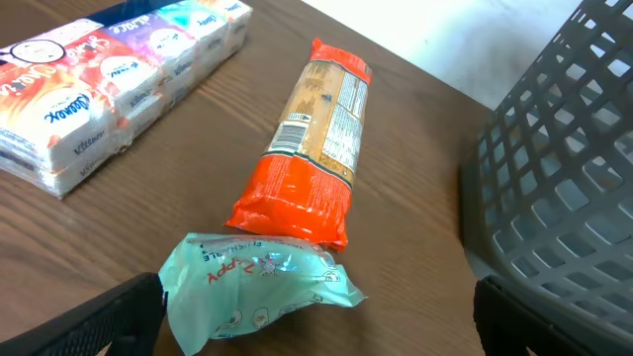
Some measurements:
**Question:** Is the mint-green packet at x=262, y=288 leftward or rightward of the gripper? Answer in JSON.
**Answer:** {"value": "left"}

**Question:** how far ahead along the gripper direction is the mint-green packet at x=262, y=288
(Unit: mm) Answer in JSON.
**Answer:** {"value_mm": 65}

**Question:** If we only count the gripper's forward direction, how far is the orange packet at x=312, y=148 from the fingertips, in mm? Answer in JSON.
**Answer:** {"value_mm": 193}

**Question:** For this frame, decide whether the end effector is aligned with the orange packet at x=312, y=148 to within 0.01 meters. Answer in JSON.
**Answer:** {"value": false}

